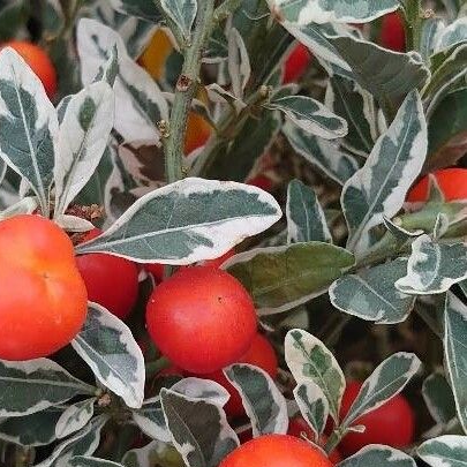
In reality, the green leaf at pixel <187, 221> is 1.1 centimetres wide.
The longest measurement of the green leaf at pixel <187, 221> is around 2.8 centimetres.
